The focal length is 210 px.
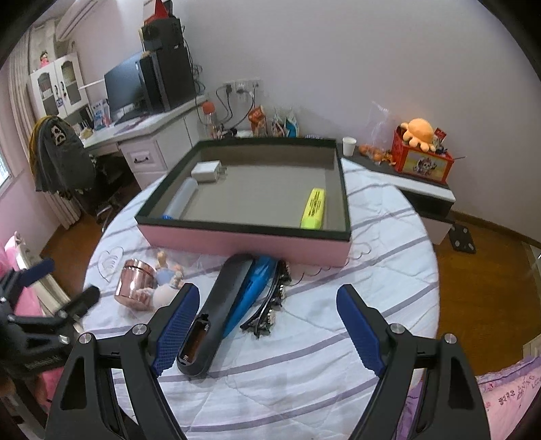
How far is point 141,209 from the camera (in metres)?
0.262

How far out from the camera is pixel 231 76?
102.3 cm

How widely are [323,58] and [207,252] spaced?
3.615ft

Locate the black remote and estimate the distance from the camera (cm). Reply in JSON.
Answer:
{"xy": [216, 312], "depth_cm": 18.7}

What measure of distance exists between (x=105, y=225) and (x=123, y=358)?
1787mm

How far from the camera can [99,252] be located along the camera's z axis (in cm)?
27.9

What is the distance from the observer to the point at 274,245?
22.9 centimetres

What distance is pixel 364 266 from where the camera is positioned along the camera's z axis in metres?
0.232

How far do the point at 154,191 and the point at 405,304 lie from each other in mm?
375

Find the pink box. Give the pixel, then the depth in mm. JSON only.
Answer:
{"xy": [243, 242], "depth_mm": 237}

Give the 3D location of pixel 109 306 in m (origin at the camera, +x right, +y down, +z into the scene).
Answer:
(-0.223, 0.116, 0.208)

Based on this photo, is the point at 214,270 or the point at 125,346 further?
the point at 214,270

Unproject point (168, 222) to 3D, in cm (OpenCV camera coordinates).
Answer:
(-12.8, 0.2, 24.1)

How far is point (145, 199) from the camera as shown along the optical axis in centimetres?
37.2

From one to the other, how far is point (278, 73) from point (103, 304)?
4.005 ft

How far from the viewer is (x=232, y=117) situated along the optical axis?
1.201 meters

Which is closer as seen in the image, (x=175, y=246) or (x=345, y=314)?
(x=345, y=314)

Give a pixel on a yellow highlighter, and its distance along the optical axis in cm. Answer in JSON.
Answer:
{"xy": [314, 208], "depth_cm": 28.6}

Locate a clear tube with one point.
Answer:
(180, 200)

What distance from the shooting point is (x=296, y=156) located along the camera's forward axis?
0.397 m

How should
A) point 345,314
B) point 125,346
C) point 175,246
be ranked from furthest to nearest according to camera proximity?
point 175,246, point 345,314, point 125,346

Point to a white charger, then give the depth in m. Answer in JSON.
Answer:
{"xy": [207, 171], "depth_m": 0.369}
